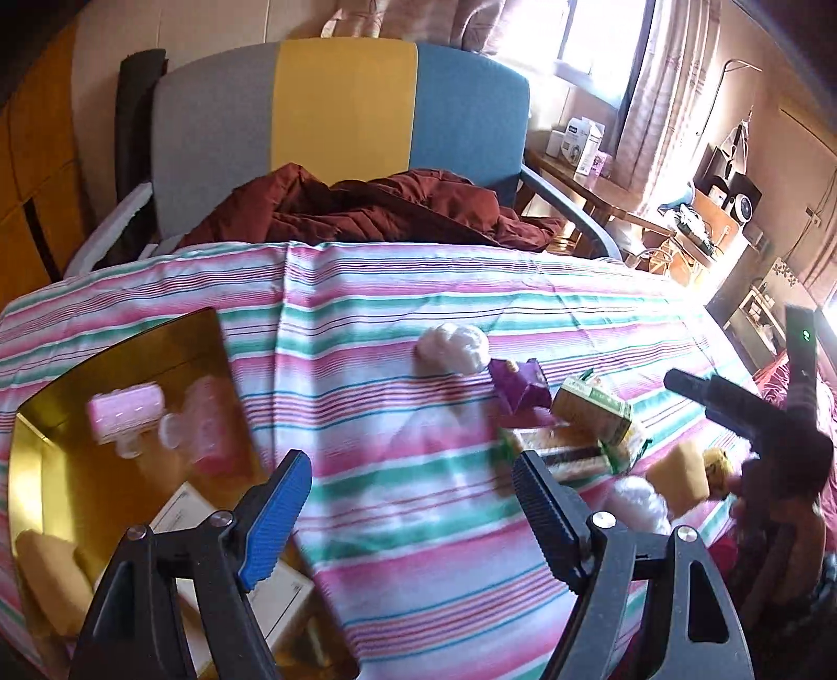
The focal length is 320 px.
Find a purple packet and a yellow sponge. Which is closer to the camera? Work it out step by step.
Purple packet: at (521, 386), depth ≈ 25.7 cm
Yellow sponge: at (678, 475), depth ≈ 20.4 cm
Comparison: 20.4 < 25.7
Closer: yellow sponge
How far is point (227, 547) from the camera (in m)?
0.06
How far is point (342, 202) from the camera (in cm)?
47.8
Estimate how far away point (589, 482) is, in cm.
23.9
